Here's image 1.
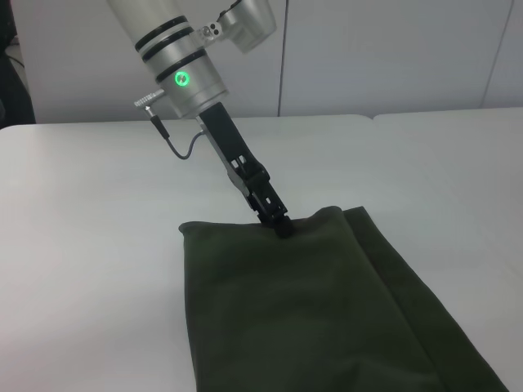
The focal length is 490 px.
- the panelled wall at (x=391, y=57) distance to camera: 33.4 in
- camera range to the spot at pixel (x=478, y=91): 36.1 in
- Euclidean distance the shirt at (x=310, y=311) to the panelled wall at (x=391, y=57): 21.6 in
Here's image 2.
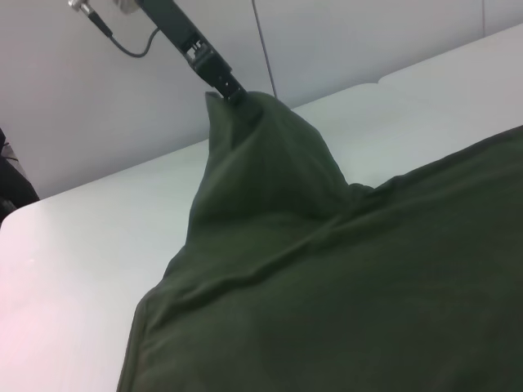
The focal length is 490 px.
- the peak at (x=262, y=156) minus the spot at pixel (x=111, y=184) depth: -8.2 in
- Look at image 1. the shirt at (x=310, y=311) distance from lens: 18.0 in
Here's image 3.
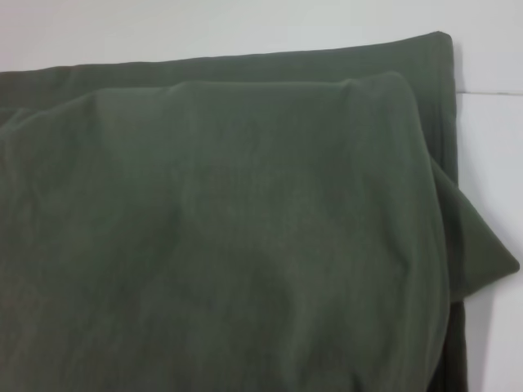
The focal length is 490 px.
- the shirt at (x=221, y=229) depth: 10.1 in
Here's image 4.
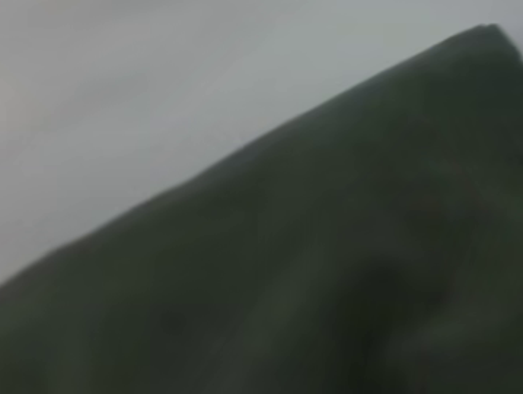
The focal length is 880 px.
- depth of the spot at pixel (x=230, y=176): 14.1 in
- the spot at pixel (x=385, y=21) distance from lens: 15.9 in
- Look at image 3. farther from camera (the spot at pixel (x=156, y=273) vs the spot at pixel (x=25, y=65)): the spot at pixel (x=25, y=65)
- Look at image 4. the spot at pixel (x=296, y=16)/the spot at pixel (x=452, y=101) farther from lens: the spot at pixel (x=296, y=16)
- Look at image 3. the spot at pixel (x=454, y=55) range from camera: 12.0 in
